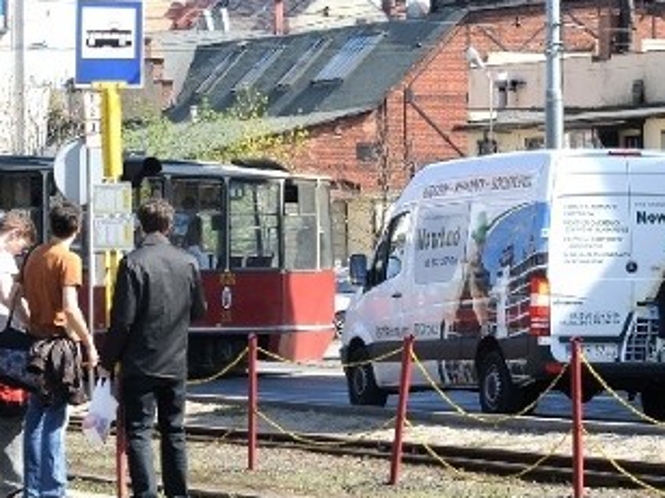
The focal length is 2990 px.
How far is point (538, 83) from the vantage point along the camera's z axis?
7653 cm

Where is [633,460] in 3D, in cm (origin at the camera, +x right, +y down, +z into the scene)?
(238, 167, 2355)

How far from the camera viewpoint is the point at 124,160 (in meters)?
24.8

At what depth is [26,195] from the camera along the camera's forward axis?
3972 cm

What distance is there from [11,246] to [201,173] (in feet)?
70.3

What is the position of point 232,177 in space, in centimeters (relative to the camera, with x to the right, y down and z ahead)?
(-140, -99, 4169)

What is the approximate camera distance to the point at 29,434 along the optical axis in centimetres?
1918

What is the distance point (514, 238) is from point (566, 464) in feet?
16.9

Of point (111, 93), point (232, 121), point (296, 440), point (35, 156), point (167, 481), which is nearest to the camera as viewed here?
point (167, 481)

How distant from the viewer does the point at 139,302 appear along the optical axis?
17.6 meters

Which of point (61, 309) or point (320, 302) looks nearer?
point (61, 309)

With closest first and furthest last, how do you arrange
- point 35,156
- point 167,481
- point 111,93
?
point 167,481, point 111,93, point 35,156

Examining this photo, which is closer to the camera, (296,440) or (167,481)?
(167,481)

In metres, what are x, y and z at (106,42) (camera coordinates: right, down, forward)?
(-1.59, -1.46, 21.10)

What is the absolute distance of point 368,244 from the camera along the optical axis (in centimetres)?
7926

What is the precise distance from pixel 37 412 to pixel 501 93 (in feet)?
192

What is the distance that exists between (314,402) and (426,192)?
3.28 metres

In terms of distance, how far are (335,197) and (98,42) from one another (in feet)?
186

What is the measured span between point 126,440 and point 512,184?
35.0ft

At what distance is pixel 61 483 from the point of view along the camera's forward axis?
19.3 m

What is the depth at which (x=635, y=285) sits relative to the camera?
27922 mm

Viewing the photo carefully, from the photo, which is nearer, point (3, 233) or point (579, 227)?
point (3, 233)

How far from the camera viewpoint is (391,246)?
31.2m
